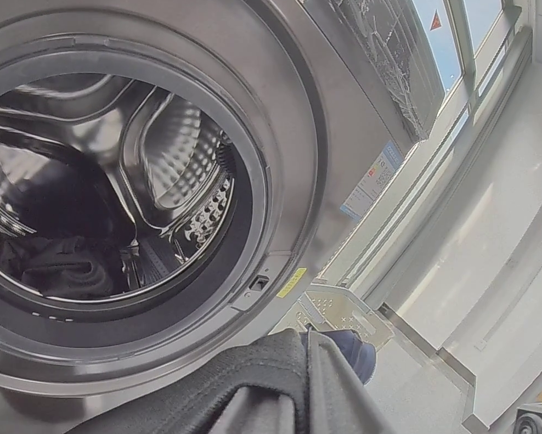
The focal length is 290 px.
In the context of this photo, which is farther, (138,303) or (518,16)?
(518,16)

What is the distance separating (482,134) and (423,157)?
641 millimetres

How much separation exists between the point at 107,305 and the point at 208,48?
1.067 feet

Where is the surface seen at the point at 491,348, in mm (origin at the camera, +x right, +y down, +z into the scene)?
(1719, 1103, 1785)

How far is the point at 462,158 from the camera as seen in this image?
1.893m

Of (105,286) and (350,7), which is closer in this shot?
(350,7)

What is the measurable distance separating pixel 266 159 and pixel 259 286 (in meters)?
0.179

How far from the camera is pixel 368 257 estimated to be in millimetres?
2103

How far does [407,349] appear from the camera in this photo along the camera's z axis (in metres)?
1.902

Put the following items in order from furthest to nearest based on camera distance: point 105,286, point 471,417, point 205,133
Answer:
point 471,417
point 205,133
point 105,286

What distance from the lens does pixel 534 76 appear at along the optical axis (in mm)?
1719

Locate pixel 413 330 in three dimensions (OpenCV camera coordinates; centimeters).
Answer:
(112.9, 94.3, 206.8)

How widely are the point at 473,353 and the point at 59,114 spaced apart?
2763 millimetres

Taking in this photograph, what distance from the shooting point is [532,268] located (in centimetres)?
168.9

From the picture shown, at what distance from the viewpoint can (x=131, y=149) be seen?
447 millimetres

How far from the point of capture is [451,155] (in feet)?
6.357

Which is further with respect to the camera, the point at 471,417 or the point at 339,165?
the point at 471,417

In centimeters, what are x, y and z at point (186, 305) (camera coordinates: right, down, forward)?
(-10.3, 10.8, 33.8)

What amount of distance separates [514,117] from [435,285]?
1.610 meters

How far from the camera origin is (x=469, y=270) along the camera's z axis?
6.334 feet

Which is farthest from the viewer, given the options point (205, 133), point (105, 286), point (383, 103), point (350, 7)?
point (205, 133)

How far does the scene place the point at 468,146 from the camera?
1870 mm

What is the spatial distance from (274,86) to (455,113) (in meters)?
2.160
